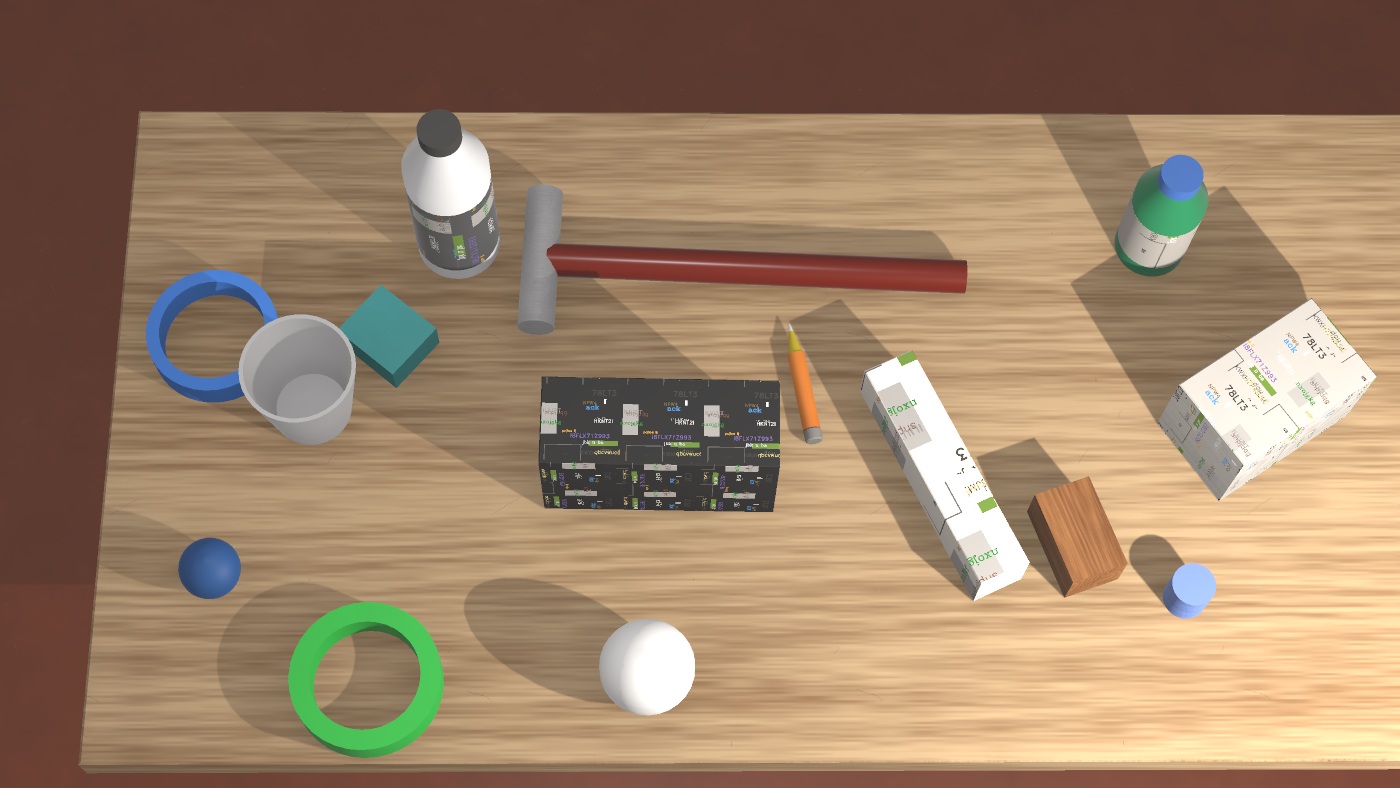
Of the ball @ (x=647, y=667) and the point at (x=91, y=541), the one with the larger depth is the point at (x=91, y=541).
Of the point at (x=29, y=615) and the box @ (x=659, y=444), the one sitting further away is the point at (x=29, y=615).
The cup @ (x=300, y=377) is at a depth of 1.7 m.
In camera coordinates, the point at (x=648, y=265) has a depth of 1.7 m.
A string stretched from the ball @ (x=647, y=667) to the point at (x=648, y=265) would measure 0.3 m.
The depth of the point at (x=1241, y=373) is 1.6 m.
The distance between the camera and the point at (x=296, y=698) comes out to 1.6 m.
